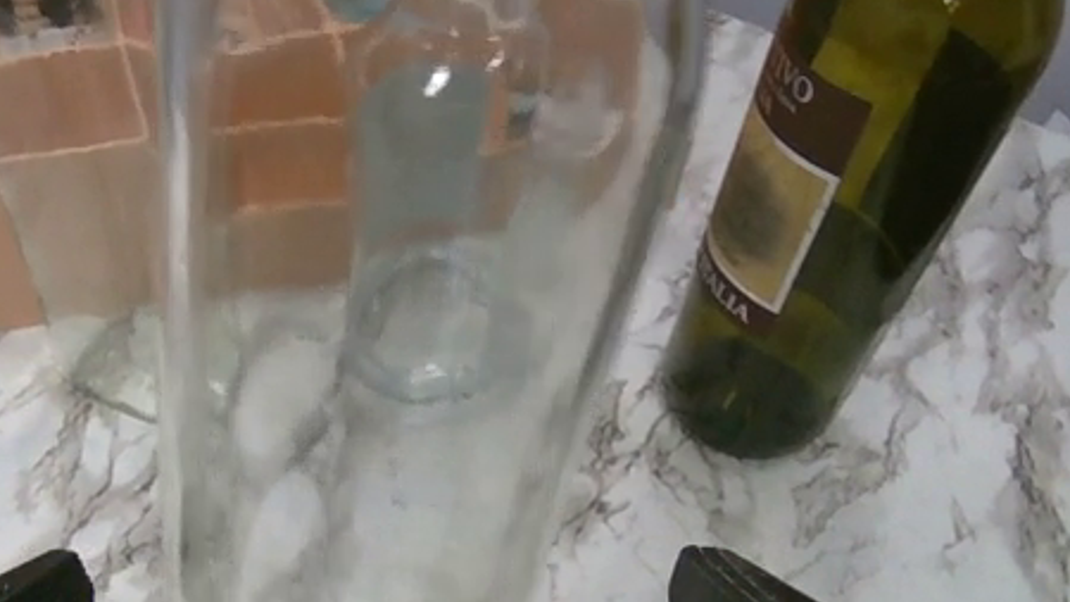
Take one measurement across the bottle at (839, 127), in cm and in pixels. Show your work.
Physical span ≈ 7.2 cm
Edges: (760, 80), (962, 201)
Span in pixels = √((962 - 760)² + (201 - 80)²) = 235 px
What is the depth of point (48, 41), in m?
0.294
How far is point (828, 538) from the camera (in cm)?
40.4
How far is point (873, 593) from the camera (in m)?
0.391
